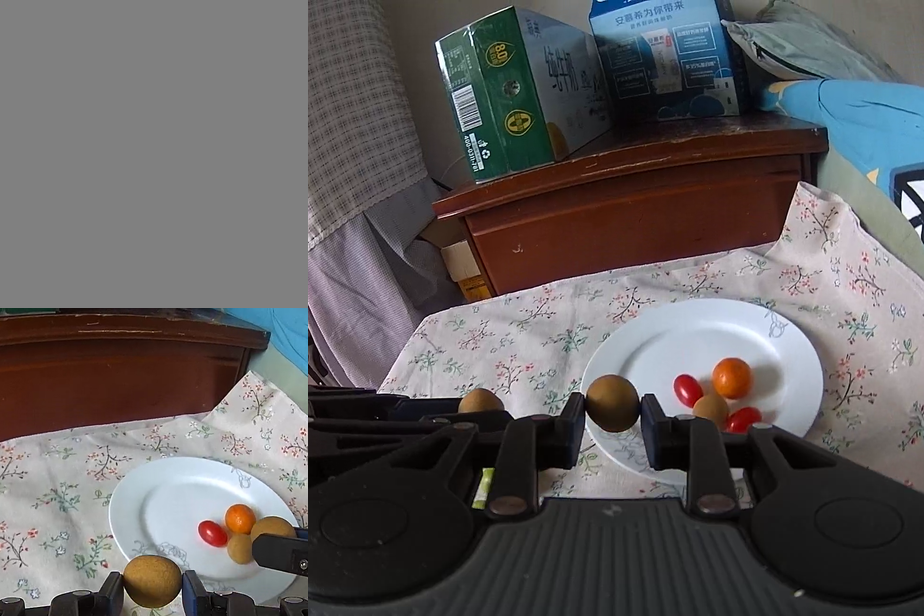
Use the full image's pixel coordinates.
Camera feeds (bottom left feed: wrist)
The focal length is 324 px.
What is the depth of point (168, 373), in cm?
41.7
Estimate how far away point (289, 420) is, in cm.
41.2
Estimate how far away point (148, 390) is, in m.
0.423
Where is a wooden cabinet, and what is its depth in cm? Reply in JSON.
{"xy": [76, 375], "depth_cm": 35.9}
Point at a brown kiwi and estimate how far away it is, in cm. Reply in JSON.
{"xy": [152, 581], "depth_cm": 14.4}
